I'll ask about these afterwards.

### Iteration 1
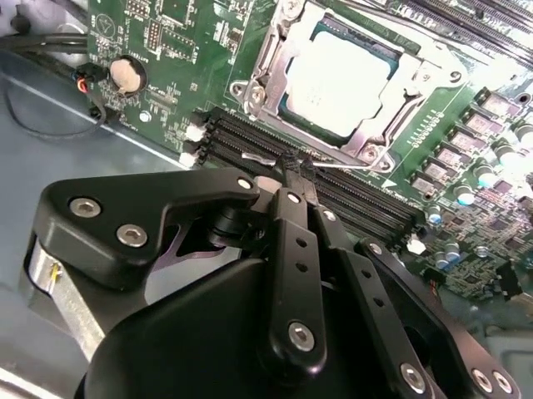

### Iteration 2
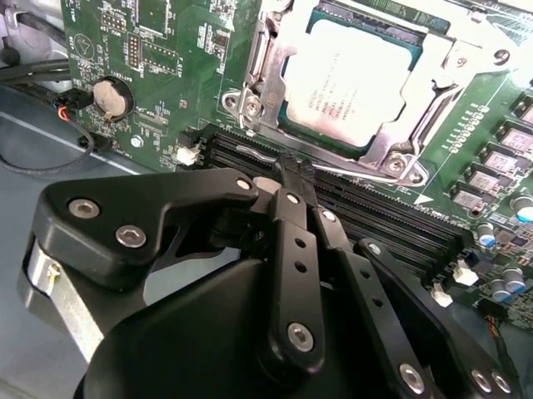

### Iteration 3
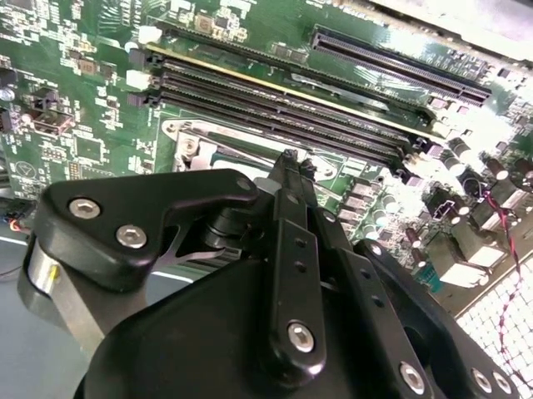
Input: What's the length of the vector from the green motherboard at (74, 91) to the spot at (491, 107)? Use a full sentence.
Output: In the real scene, the green motherboard at (74, 91) and the spot at (491, 107) are separated by 21.8 centimeters, point to point.
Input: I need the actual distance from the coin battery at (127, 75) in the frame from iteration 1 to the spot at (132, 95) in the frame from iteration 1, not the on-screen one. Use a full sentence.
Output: The real-world distance between the coin battery at (127, 75) in the frame from iteration 1 and the spot at (132, 95) in the frame from iteration 1 is approximately 1.5 centimeters.
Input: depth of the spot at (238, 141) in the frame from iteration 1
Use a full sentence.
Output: The distance from the camera to the spot at (238, 141) in the frame from iteration 1 comes out to 20.4 centimeters.
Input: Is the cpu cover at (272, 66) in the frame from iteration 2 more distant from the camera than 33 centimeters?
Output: no
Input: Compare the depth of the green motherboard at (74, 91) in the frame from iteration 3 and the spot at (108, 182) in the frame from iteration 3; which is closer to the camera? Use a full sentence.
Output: For the green motherboard at (74, 91) in the frame from iteration 3 versus the spot at (108, 182) in the frame from iteration 3, closer to the camera is the spot at (108, 182) in the frame from iteration 3.
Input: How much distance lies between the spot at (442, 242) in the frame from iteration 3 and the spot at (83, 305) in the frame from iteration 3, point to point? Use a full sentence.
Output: In the real scene, the spot at (442, 242) in the frame from iteration 3 and the spot at (83, 305) in the frame from iteration 3 are separated by 21.6 centimeters, point to point.
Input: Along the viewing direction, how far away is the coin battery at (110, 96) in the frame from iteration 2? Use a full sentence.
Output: The distance from the camera to the coin battery at (110, 96) in the frame from iteration 2 is 17.5 centimeters.
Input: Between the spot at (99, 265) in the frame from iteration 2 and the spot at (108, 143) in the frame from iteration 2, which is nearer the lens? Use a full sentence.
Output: Of the spot at (108, 143) in the frame from iteration 2 and the spot at (99, 265) in the frame from iteration 2, the one in front from the camera's view is the spot at (99, 265) in the frame from iteration 2.
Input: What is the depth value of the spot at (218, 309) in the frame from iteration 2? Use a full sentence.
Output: The image puts the spot at (218, 309) in the frame from iteration 2 at a depth of 6.9 centimeters.
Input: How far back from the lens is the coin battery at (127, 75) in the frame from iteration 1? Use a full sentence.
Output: The z-distance from the camera to the coin battery at (127, 75) in the frame from iteration 1 is 19.5 centimeters.
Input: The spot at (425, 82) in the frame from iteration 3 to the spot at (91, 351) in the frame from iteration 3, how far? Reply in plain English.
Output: Straight-line distance, the spot at (425, 82) in the frame from iteration 3 to the spot at (91, 351) in the frame from iteration 3: 16.4 centimeters.
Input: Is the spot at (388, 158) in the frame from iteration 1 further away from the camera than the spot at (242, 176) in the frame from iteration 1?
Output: yes
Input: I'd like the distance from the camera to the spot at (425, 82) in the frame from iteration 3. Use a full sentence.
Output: The spot at (425, 82) in the frame from iteration 3 is at a depth of 15.3 centimeters.
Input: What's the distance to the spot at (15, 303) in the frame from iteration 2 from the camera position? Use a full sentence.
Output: Seen from the camera, the spot at (15, 303) in the frame from iteration 2 lies at a depth of 13.2 centimeters.
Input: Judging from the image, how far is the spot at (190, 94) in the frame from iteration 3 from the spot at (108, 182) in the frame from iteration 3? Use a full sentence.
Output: The distance from the spot at (190, 94) in the frame from iteration 3 to the spot at (108, 182) in the frame from iteration 3 is 10.2 centimeters.
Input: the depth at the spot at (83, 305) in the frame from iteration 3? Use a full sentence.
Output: The spot at (83, 305) in the frame from iteration 3 appears at a camera distance of 6.5 centimeters.
